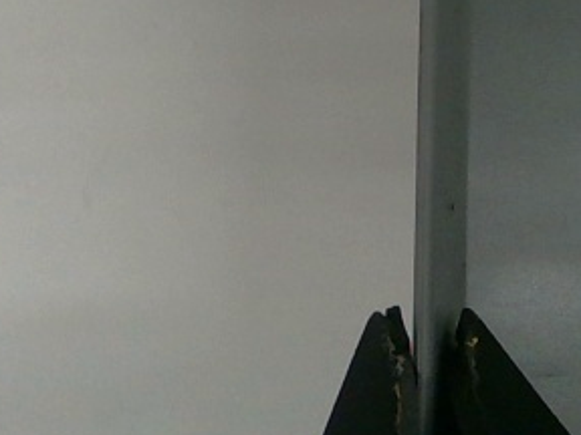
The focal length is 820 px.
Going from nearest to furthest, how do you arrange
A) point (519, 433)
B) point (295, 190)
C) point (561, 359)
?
point (519, 433) → point (561, 359) → point (295, 190)

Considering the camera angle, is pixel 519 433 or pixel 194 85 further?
pixel 194 85

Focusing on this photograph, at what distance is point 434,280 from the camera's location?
0.349ft

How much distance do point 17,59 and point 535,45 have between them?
0.20 metres

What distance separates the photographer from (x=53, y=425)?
0.24m

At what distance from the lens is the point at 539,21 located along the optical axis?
0.388 feet

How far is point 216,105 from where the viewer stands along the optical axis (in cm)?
26.6

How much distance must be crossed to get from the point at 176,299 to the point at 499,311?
6.07 inches

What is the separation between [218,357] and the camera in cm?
24.4

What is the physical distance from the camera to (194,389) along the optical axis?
24.3cm

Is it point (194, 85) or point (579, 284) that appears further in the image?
point (194, 85)

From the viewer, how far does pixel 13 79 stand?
26.8cm

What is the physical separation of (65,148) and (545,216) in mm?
184

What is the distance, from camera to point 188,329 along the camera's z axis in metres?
0.25

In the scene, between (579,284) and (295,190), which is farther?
(295,190)

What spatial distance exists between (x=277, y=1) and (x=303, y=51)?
2.2 cm

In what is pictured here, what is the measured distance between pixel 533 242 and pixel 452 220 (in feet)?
0.05

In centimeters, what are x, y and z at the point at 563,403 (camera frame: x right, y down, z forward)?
(3.5, 2.4, 10.3)

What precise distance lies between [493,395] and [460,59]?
0.07m

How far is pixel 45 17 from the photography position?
0.28 m

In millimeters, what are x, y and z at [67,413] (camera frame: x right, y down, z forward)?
(-64, 57, 245)

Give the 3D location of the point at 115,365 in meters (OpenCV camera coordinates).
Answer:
(-0.050, 0.043, 0.246)

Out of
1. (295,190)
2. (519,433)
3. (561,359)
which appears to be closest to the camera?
(519,433)
